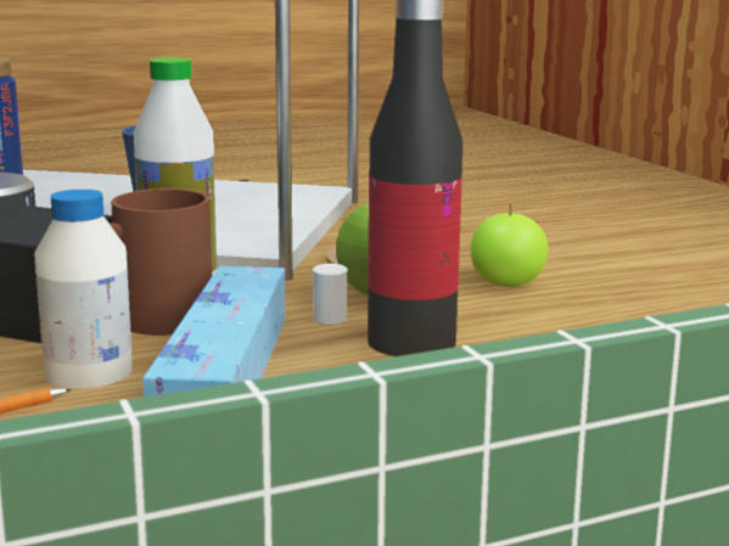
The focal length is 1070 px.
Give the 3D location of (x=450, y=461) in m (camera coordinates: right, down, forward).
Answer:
(0.031, 0.068, 0.387)

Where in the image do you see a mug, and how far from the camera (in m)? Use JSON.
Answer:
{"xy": [163, 254], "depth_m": 0.711}

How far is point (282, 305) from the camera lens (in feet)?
2.434

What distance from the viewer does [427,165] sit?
0.653 metres

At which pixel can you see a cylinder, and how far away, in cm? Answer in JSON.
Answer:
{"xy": [330, 294], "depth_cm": 74.1}

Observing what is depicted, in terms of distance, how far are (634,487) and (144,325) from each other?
0.398 meters

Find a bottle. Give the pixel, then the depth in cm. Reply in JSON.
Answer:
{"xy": [83, 294], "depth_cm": 62.6}

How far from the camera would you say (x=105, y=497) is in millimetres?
337

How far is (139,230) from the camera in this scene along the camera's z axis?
70.6 centimetres

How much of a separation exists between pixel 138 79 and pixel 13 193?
2.040 feet

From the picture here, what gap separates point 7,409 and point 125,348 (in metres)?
0.079

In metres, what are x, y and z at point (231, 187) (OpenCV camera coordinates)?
(-0.134, -0.086, 1.081)

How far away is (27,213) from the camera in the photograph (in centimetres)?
77.0

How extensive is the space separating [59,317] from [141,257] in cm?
9.4

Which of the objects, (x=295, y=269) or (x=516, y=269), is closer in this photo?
(x=516, y=269)

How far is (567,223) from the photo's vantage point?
3.349ft

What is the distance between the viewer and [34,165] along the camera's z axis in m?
1.248

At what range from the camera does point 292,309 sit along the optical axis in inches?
30.69
